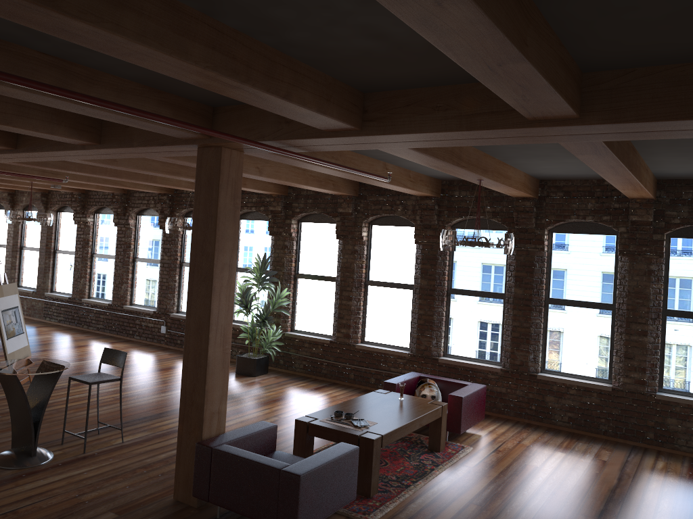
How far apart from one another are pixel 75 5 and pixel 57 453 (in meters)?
5.25

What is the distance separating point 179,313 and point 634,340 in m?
8.48

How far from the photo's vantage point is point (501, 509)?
17.8 ft

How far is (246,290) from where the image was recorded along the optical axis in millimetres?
9994

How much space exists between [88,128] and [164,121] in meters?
2.25

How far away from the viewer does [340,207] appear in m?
9.90

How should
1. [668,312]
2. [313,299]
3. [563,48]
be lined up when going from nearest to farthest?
[563,48] → [668,312] → [313,299]

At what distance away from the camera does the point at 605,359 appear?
801 cm

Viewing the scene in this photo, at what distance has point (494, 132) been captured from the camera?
3812 mm

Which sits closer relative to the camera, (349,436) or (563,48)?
(563,48)

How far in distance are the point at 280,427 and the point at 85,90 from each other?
487 centimetres

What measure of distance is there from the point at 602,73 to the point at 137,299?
1154cm

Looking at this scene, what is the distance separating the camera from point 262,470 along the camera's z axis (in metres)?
4.57

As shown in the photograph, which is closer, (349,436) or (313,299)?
(349,436)

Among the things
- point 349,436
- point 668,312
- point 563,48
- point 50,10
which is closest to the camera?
point 50,10

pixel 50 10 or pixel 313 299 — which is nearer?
pixel 50 10

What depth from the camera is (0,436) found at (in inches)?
255

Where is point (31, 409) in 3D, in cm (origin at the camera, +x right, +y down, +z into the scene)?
(-313, 177, 595)

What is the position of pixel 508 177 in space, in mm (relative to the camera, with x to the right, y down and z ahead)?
(1941, -653, 7179)

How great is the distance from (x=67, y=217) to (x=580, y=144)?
13283 mm

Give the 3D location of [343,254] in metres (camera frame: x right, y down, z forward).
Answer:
(-0.05, 0.38, 10.07)

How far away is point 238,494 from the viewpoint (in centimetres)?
468

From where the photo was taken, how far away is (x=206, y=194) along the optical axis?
5194 millimetres
